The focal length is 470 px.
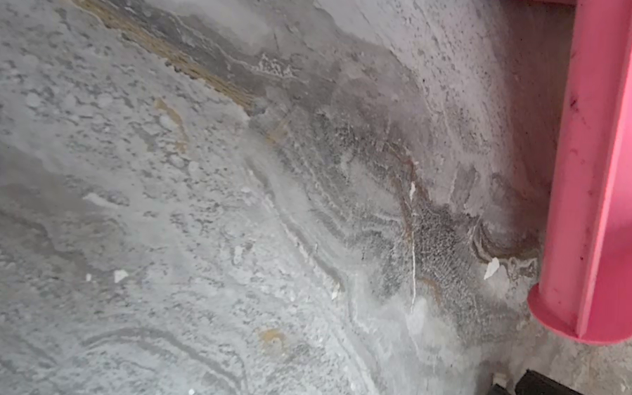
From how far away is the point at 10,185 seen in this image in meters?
0.148

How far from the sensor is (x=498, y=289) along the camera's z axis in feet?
0.737

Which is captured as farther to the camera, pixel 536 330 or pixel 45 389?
pixel 536 330

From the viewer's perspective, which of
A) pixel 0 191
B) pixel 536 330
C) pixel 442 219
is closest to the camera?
pixel 0 191

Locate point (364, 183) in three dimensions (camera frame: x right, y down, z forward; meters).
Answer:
(0.020, -0.005, 0.192)

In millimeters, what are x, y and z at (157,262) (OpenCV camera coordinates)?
(-46, 19, 162)

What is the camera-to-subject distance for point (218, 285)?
6.64 inches

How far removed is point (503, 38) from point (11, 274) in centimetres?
21.1

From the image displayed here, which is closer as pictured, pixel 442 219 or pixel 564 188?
pixel 564 188

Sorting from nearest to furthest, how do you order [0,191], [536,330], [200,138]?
[0,191]
[200,138]
[536,330]

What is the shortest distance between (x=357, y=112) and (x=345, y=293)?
6.7 cm

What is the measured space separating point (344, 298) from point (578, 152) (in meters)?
0.104

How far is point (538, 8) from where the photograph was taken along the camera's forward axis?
237 millimetres

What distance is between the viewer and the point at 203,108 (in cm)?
16.8

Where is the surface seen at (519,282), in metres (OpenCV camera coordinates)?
(0.107, 0.042, 0.232)

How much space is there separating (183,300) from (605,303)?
0.559ft

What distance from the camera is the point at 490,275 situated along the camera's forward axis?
0.222 metres

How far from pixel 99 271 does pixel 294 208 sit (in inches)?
2.39

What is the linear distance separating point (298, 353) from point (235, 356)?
0.022 meters

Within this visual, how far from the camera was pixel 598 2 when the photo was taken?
0.142 m

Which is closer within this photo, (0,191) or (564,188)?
(0,191)

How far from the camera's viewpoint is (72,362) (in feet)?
0.500

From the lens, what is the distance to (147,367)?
160 mm
